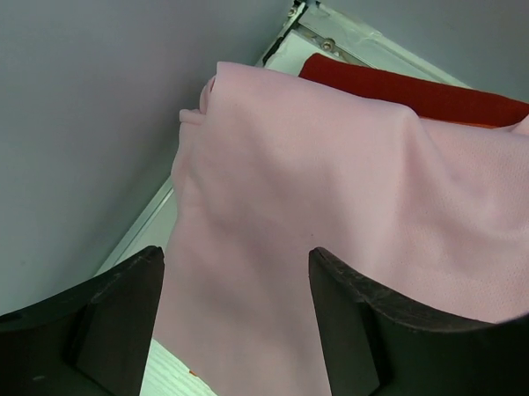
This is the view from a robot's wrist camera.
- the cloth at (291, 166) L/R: Right.
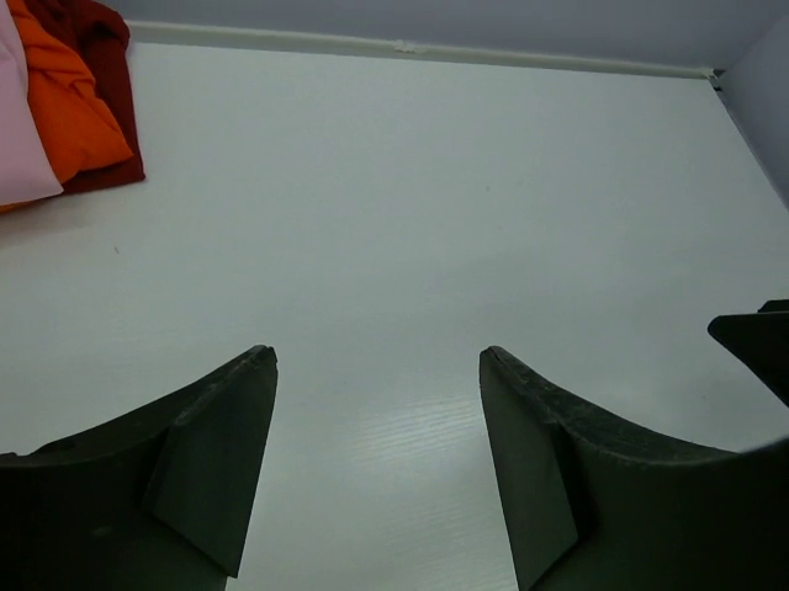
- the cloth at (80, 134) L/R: Left.
